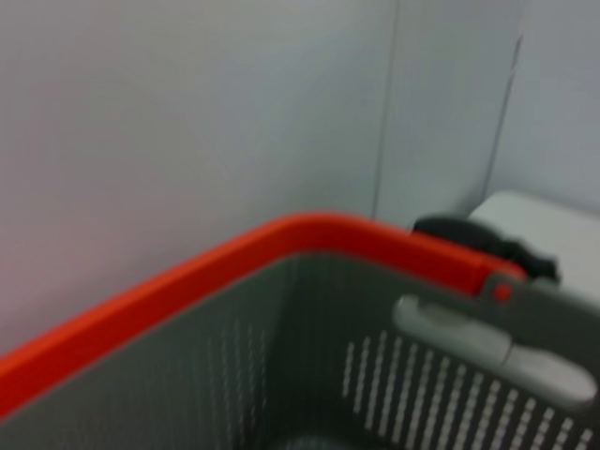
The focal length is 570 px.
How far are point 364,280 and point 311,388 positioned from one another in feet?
0.316

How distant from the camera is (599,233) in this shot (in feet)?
2.471

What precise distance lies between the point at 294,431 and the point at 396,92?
291 millimetres

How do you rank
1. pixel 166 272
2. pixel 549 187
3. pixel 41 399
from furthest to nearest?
pixel 549 187
pixel 166 272
pixel 41 399

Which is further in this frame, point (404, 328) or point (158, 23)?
point (404, 328)

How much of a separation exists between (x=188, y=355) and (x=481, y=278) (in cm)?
16.6

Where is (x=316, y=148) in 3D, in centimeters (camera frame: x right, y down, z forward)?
(1.6, -5.9, 41.9)

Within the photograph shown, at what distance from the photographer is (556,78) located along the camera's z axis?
73.5 cm

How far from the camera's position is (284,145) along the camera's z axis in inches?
15.13

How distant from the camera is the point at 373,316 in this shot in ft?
1.168

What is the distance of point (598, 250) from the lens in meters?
0.717

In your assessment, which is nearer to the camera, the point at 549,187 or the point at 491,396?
the point at 491,396

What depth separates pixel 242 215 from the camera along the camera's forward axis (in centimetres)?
37.1

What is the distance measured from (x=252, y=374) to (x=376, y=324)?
87 mm

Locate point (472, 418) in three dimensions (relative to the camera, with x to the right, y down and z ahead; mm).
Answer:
(106, 114, 345)

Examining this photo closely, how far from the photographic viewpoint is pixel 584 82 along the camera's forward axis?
71.7 cm

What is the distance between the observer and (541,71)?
743 mm

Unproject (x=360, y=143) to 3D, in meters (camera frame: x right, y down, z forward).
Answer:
(0.055, -0.071, 0.473)

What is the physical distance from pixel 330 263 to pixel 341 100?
0.138 metres

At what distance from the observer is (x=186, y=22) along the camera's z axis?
282mm

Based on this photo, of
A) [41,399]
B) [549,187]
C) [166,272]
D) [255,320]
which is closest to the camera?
[41,399]

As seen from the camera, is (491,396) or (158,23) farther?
(491,396)

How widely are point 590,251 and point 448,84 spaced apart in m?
0.300
